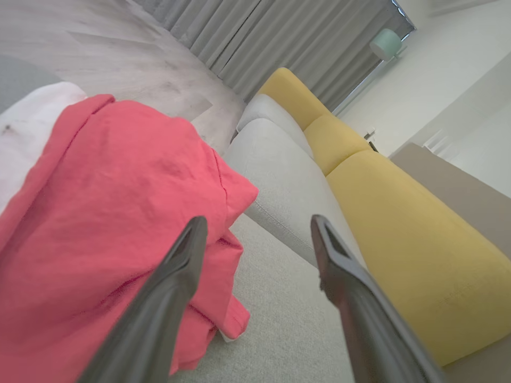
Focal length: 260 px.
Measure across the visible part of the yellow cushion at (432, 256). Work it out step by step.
Physical size ≈ 108.0 cm
Edge pixels: (354, 154), (496, 340)
Size in the image = sqrt((496 - 354)^2 + (340 - 154)^2) = 234 px
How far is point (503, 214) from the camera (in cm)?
100.0
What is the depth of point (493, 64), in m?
1.553
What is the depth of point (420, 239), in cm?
85.6
